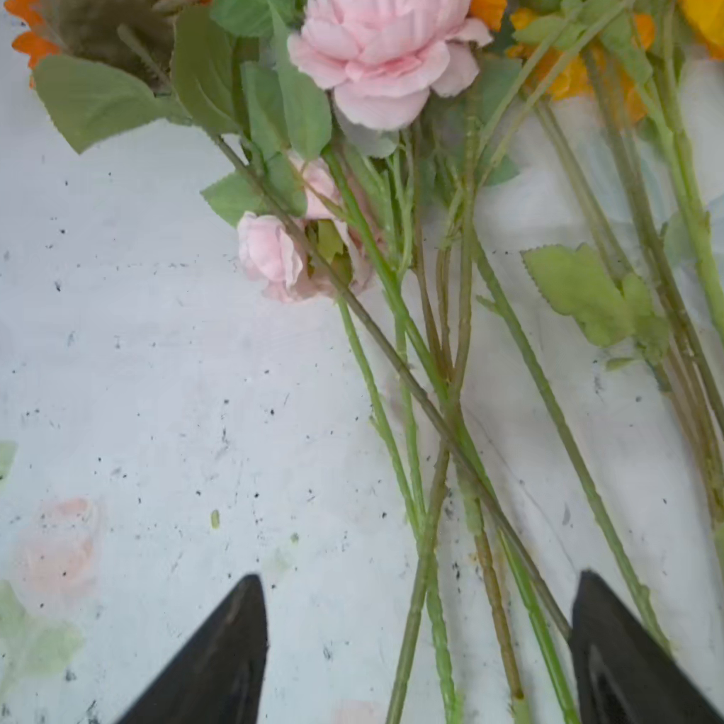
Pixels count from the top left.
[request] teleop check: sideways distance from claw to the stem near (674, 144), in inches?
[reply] The horizontal offset in the image from the tool tip to the stem near (674, 144) is 4.8 inches to the right.
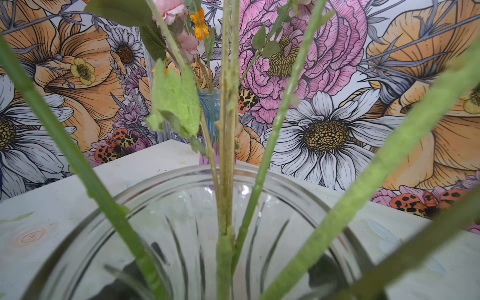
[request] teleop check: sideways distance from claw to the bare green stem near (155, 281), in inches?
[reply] The horizontal offset in the image from the tool tip to the bare green stem near (155, 281) is 1.5 inches to the left.
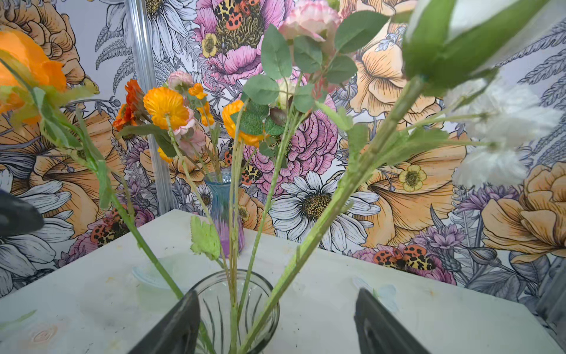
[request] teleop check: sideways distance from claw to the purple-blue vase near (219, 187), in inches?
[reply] The horizontal offset in the image from the tool tip to the purple-blue vase near (219, 187) is 5.6 inches to the left.
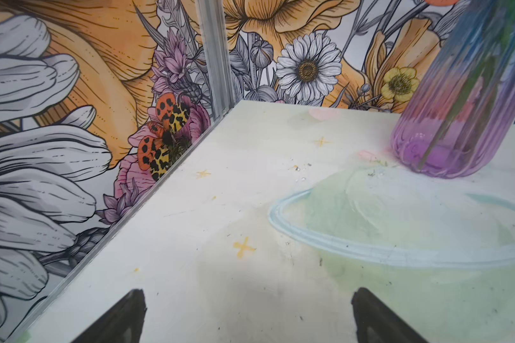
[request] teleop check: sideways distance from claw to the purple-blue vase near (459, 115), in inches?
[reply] The horizontal offset in the image from the tool tip to the purple-blue vase near (459, 115) is 9.2 inches to the right.
